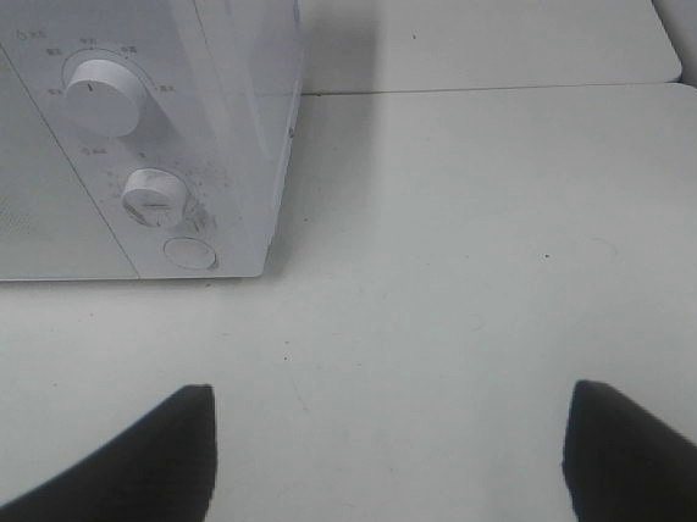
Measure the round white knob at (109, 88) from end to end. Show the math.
Real size ≈ 3.9 cm
Edges: (89, 129), (121, 66)
Size in the image = √((121 − 89)² + (129 − 66)²) = 71 px
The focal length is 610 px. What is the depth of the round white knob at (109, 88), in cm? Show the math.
Distance = focal length × real size / size in the image = 610 × 3.9 / 71 = 33.5 cm
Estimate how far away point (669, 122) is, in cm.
57.2
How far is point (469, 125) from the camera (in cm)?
58.2
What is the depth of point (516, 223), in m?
0.500
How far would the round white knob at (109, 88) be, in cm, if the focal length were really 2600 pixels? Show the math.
Distance = focal length × real size / size in the image = 2600 × 3.9 / 71 = 142.8 cm
